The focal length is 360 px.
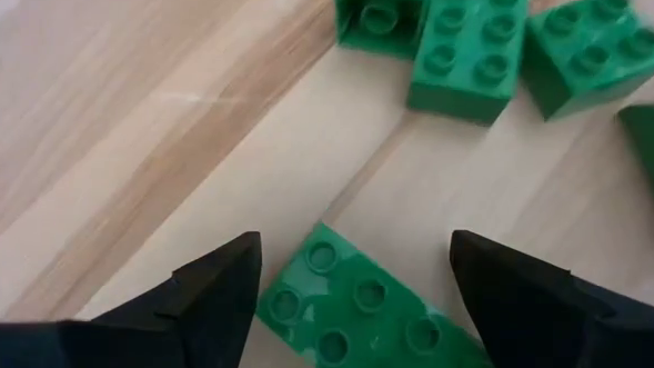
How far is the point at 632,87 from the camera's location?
9.6 centimetres

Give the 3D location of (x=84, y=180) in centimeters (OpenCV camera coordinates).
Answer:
(-7.3, -0.1, 10.7)

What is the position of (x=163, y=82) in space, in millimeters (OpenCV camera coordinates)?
(-52, -32, 113)

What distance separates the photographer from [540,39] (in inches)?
3.78

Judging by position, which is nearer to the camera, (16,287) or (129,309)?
(129,309)

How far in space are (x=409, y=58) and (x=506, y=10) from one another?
0.03m

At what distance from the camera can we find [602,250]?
8.8 centimetres

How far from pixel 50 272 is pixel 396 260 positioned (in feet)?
0.32

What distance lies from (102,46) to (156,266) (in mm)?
78

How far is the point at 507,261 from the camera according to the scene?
0.07 metres

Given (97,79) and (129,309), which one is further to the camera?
(97,79)

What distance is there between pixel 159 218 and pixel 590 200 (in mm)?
116

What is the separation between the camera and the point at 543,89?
9.8cm

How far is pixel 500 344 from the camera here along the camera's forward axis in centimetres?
7.5

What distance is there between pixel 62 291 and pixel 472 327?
0.11 meters

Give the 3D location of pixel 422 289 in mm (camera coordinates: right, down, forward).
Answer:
(24, 27, 90)

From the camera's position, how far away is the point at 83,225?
0.10m

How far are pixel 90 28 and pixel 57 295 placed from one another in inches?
3.48

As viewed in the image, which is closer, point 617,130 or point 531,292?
point 531,292

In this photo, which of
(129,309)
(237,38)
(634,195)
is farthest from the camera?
(237,38)

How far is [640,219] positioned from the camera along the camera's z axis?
8.9cm

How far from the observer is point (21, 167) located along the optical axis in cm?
11.1

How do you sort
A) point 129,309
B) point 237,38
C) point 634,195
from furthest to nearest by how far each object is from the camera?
point 237,38
point 634,195
point 129,309
